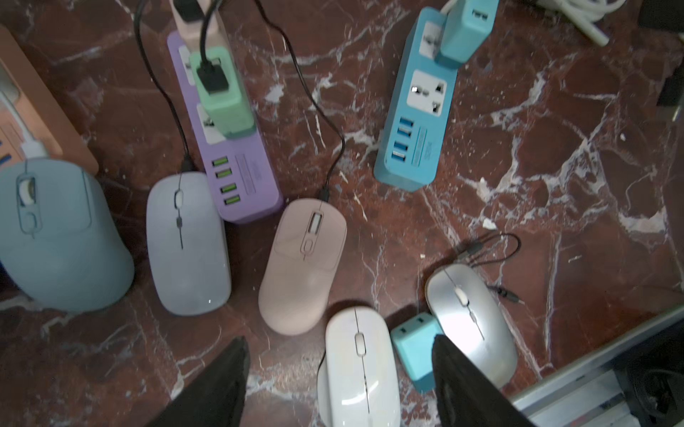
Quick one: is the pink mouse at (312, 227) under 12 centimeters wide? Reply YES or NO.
YES.

